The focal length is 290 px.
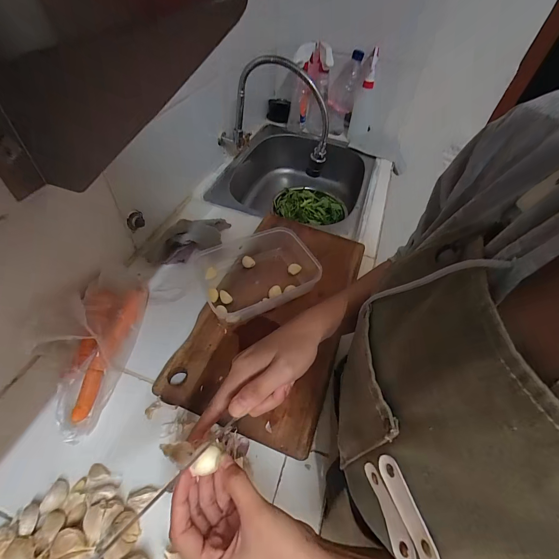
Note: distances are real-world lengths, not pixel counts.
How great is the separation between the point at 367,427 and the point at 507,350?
13.6 centimetres

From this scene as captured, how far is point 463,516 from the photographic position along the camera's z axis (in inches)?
6.59

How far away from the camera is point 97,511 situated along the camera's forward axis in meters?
0.309

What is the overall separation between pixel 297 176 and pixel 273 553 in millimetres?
1031

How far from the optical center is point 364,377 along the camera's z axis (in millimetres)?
253

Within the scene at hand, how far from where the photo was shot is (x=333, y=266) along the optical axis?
22.60 inches

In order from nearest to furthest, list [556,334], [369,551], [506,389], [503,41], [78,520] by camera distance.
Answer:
1. [506,389]
2. [556,334]
3. [369,551]
4. [78,520]
5. [503,41]

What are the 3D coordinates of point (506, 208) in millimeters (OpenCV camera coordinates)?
(169, -53, 216)

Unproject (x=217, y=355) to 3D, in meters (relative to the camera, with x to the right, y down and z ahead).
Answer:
(-0.093, 0.113, 0.432)

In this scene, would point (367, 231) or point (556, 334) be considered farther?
point (367, 231)

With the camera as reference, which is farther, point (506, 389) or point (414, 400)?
point (414, 400)

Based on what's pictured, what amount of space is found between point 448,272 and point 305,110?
90.5 centimetres

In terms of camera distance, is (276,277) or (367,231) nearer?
(276,277)

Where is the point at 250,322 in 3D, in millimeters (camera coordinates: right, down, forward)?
(-46, 70, 465)

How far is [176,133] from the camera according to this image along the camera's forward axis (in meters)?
0.950

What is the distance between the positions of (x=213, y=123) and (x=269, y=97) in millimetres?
230

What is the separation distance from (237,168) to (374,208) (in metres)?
0.420

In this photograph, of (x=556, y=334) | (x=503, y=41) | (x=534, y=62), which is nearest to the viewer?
(x=556, y=334)

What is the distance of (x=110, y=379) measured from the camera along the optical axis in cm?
43.3

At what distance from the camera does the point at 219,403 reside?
0.259 meters

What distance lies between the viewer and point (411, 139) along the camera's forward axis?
1.018m

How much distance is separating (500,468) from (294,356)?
15.5 cm

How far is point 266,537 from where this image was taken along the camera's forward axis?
0.716 feet
